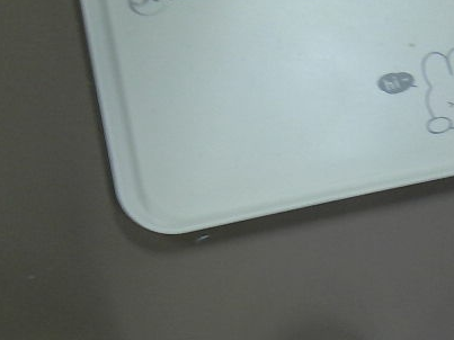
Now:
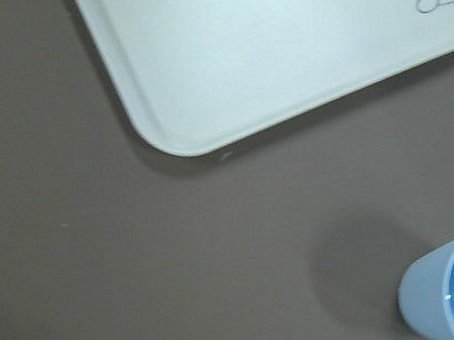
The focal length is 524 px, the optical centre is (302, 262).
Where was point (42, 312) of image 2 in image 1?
out of view
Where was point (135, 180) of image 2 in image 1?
[108, 246]
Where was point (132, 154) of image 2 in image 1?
[111, 221]
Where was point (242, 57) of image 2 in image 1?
[241, 147]
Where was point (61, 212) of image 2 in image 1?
[29, 263]
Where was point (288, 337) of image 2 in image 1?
out of view
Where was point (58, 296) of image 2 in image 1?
out of view
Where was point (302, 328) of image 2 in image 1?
out of view
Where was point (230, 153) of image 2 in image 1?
[207, 236]
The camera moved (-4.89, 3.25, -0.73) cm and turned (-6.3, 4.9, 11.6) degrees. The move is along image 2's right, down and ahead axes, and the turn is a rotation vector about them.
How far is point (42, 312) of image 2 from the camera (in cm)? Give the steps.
Same point in image 1: out of view, so can't triangulate
Estimated depth ~ 30.0 cm
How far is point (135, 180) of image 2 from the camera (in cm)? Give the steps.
Same point in image 1: (108, 246)
Lens distortion: small
Corrected for the turn = (108, 246) rotated by (6.3, -4.9, -11.6) degrees = (49, 232)
Disparity in x = 49 - 135 = -86 px
Pixels from centre = 49 - 302 = -253 px
Depth = (focal length * move right - pixels from centre * move ahead) / disparity = (524 * (-4.89) - (-253) * (-0.73)) / (-86) = (-2562.36 - 184.69) / (-86) = -2747.05 / (-86) = 31.9 cm
